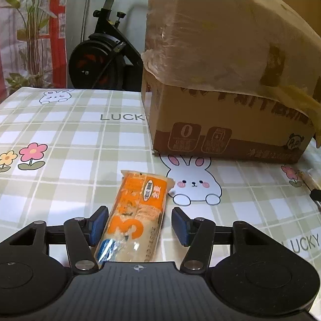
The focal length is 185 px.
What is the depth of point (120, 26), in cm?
106.3
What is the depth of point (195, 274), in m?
0.056
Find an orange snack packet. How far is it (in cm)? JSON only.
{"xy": [138, 219], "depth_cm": 14.5}
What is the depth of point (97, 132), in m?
0.272
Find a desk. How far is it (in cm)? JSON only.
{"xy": [56, 138], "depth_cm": 25.3}
